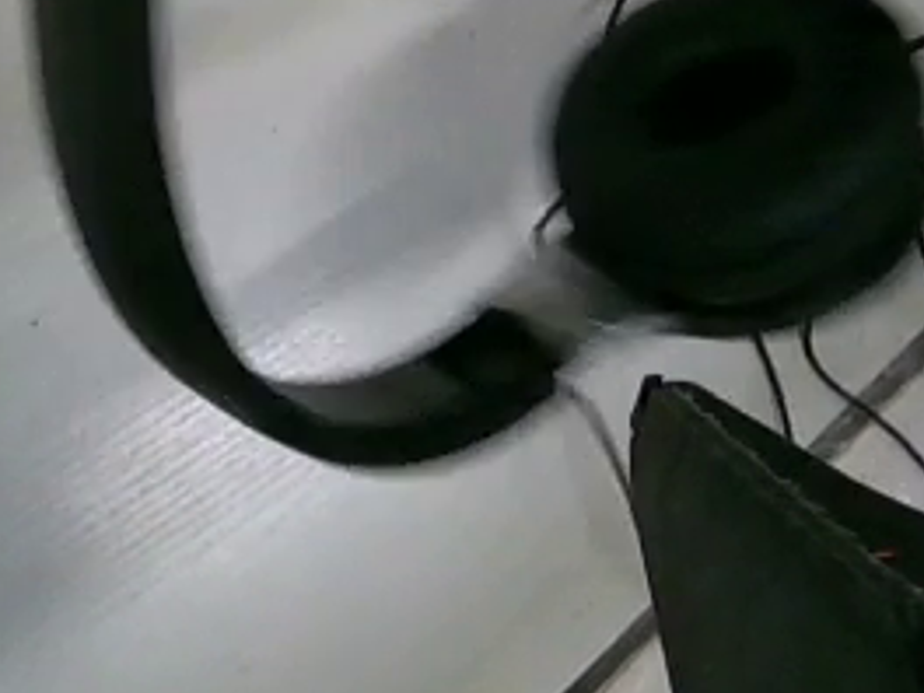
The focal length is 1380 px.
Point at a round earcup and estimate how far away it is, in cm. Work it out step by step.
Pixel: (740, 145)
Opposite edges: (558, 177), (923, 132)
Apparent span = √((923 − 558)² + (177 − 132)²) = 368 px
Actual span ≈ 6.0 cm
Distance from the camera = focal length × actual span / apparent span = 1380 × 6.0 / 368 = 22.5 cm
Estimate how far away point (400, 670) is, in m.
0.368
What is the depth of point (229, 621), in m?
0.337
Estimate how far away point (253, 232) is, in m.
0.339
